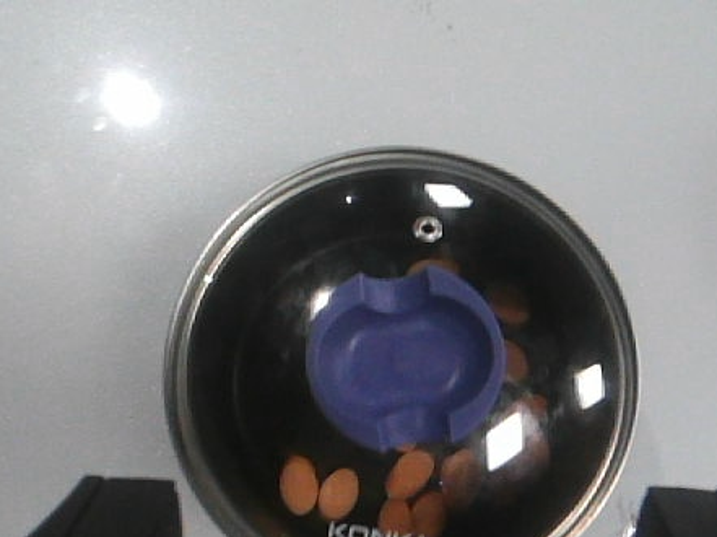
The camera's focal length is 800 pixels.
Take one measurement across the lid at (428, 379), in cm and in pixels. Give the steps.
Real size ~ 16.9 cm
Edge pixels: (166, 379), (634, 379)
Apparent size = 634 - 166 = 468 px
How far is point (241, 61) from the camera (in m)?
0.388
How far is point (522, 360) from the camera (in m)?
0.286
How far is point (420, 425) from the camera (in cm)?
24.0
